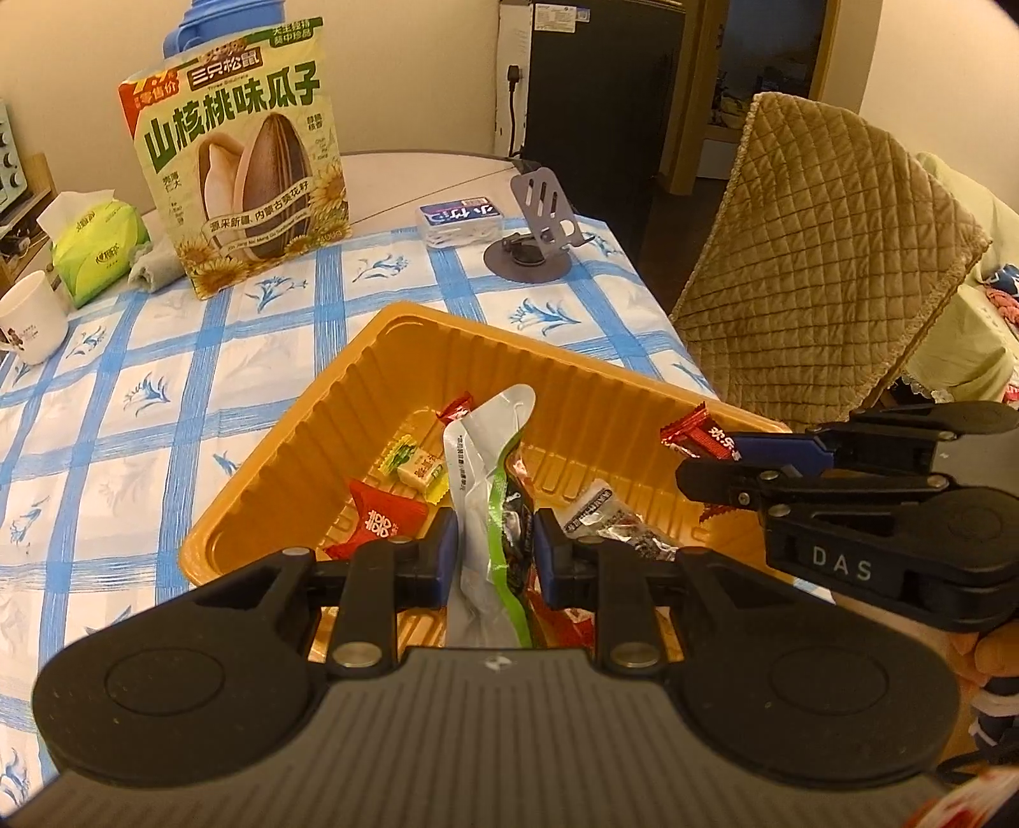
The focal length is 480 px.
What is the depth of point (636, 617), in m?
0.069
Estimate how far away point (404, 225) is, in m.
0.513
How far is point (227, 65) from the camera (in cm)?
28.4
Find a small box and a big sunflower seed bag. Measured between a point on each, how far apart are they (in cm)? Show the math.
Small box: pixel (462, 222), depth ≈ 46.3 cm
Big sunflower seed bag: pixel (231, 125), depth ≈ 32.6 cm
Offset across the image ≈ 21.4 cm
Depth offset = 46.3 - 32.6 = 13.7 cm
Total distance = sqrt(offset across the image^2 + depth offset^2) = sqrt(21.4^2 + 13.7^2) = 25.4 cm
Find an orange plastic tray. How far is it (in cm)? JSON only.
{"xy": [599, 415], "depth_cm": 28.7}
